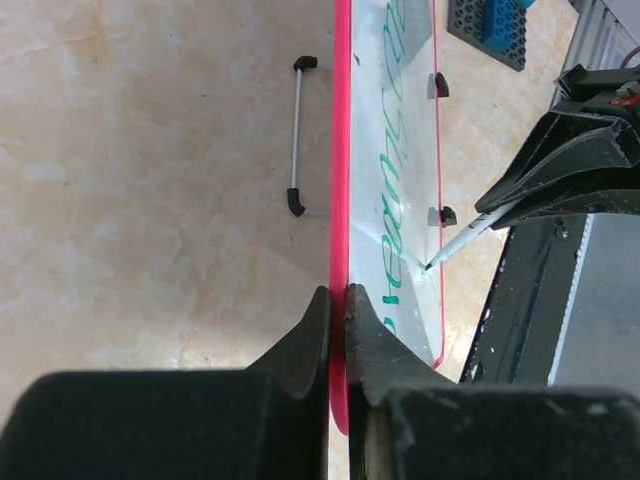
Question: What's the depth of the spot at pixel column 587, row 360 in this frame?
A. 531 mm B. 1166 mm C. 110 mm D. 242 mm
Answer: A.

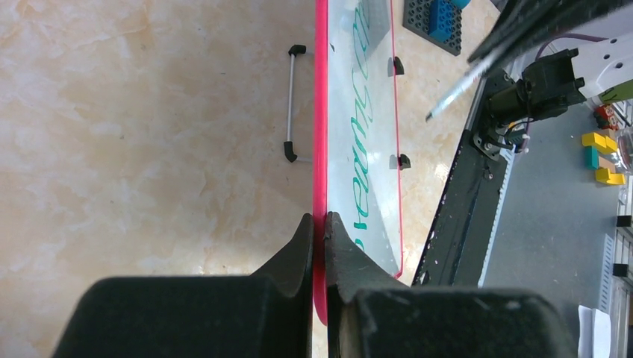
Question: What's the depth of the spot at pixel column 134, row 164 in this frame?
A. 66 mm B. 694 mm C. 317 mm D. 145 mm
Answer: C.

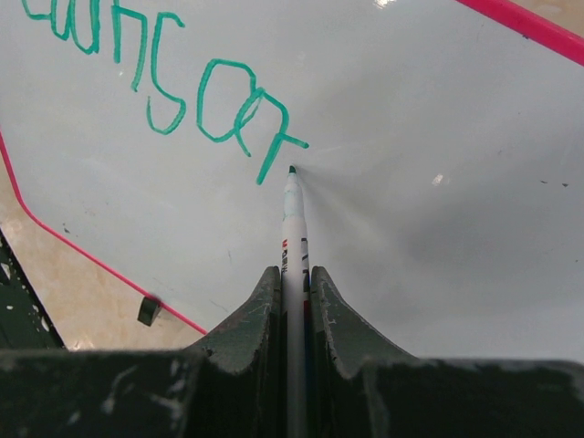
Question: What's the depth of the spot at pixel column 578, row 268 in this frame?
A. 154 mm B. 247 mm
Answer: A.

